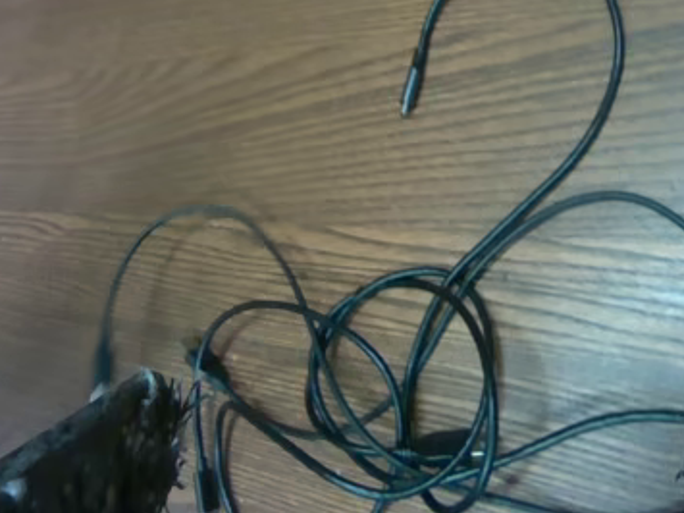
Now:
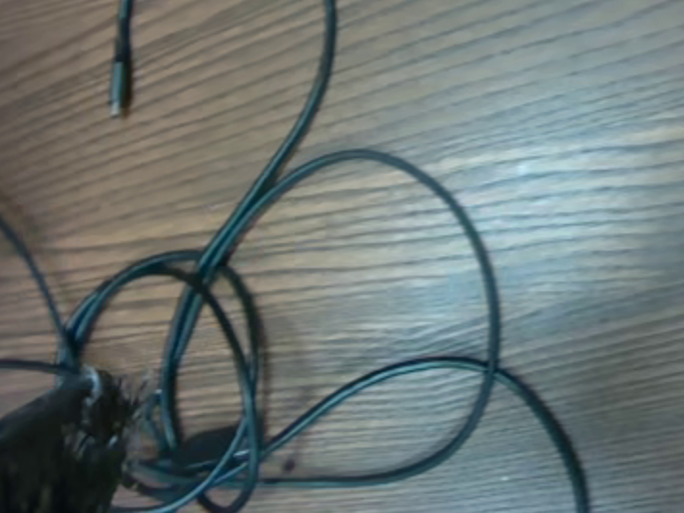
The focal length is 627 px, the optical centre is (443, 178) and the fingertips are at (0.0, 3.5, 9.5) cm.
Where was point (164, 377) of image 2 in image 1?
[407, 376]
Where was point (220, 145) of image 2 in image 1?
[511, 178]
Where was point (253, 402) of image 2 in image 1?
[492, 408]
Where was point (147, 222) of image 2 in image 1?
[428, 232]
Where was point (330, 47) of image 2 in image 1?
[610, 96]
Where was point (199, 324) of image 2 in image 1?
[451, 338]
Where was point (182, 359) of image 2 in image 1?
[426, 365]
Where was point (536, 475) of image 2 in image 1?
out of view
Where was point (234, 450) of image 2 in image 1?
[469, 449]
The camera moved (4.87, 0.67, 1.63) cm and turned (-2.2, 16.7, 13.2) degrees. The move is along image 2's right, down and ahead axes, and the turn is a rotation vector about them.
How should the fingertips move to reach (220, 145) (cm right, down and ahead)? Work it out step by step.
In image 1: (511, 178)
Lens distortion: small
With the camera's turn undone = (511, 178) rotated by (2.2, -16.7, -13.2) degrees = (324, 159)
Disparity in x = 324 − 220 = 104 px
Pixels from centre = 324 − 443 = -119 px
Depth = (focal length × move right − pixels from centre × move ahead) ÷ disparity = (627 × 4.87 − (-119) × 1.63) ÷ 104 = (3053.49 − (-193.97)) ÷ 104 = 3247.46 ÷ 104 = 31.2 cm
Right of the camera = (x − centre x) × depth ÷ focal length = (220 − 443) × 31.2 ÷ 627 = -11.1 cm
Down from the camera = (y − centre y) × depth ÷ focal length = (145 − 178) × 31.2 ÷ 627 = -1.6 cm
Offset = (right, down, depth) − fingertips = (-11.1, -1.6, 31.2) − (0.0, 3.5, 9.5) = (-11.1, -5.1, 21.7) cm
Is that point where the fingertips would close? no
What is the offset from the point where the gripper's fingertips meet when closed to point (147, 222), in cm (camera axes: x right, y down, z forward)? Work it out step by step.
In image 1: (428, 232)
Lens distortion: small
With the camera's turn undone = (428, 232) rotated by (2.2, -16.7, -13.2) degrees = (251, 234)
Disparity in x = 251 − 147 = 104 px
Pixels from centre = 251 − 443 = -192 px
Depth = (focal length × move right − pixels from centre × move ahead) ÷ disparity = (627 × 4.87 − (-192) × 1.63) ÷ 104 = (3053.49 − (-312.96)) ÷ 104 = 3366.45 ÷ 104 = 32.4 cm
Right of the camera ≈ -15.4 cm
Down from the camera ≈ 2.3 cm
Offset = (right, down, depth) − fingertips = (-15.4, 2.3, 32.4) − (0.0, 3.5, 9.5) = (-15.4, -1.2, 22.9) cm
Is that point where the fingertips would close? no
